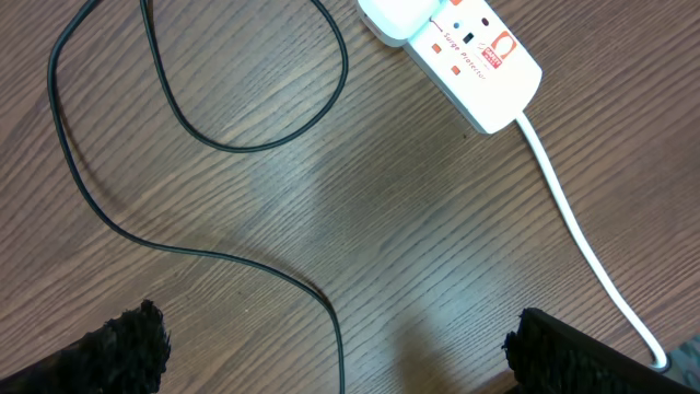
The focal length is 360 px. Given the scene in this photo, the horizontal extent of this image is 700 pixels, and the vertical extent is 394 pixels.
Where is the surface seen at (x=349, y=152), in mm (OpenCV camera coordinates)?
(2, -37, 309)

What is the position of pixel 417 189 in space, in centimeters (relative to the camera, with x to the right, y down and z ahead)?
(6.2, -0.5, 31.5)

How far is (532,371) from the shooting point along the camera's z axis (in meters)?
0.089

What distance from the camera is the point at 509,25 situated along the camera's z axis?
29.1 centimetres

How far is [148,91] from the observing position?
0.299m

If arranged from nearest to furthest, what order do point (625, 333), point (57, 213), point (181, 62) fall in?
point (181, 62), point (57, 213), point (625, 333)

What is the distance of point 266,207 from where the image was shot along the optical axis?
1.044 ft

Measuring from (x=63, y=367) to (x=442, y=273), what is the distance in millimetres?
305

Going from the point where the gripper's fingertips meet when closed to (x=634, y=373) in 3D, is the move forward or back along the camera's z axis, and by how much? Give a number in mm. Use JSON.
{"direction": "back", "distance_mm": 33}

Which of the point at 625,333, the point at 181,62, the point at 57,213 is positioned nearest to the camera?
the point at 181,62

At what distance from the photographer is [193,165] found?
311 millimetres

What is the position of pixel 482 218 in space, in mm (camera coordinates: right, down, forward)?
(123, 21, 320)

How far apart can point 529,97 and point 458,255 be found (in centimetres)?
14.7

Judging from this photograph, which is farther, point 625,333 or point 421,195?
point 625,333

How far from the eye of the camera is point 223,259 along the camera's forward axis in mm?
328

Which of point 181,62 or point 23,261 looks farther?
point 23,261

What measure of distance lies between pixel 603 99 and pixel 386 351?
0.300 meters

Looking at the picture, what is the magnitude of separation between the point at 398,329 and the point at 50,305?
1.093 ft

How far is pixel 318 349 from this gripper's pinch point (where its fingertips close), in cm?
27.6

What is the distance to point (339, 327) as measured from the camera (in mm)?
340

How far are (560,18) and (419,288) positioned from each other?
261 millimetres

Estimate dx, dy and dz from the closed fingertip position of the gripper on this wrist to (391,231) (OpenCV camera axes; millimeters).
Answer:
(40, -2, 228)

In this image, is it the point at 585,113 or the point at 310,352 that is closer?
the point at 585,113

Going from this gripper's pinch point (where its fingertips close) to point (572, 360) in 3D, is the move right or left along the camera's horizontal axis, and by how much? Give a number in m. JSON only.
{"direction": "right", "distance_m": 0.048}

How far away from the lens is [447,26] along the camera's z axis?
266 mm

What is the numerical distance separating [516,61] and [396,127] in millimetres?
104

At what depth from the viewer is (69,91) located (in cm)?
29.9
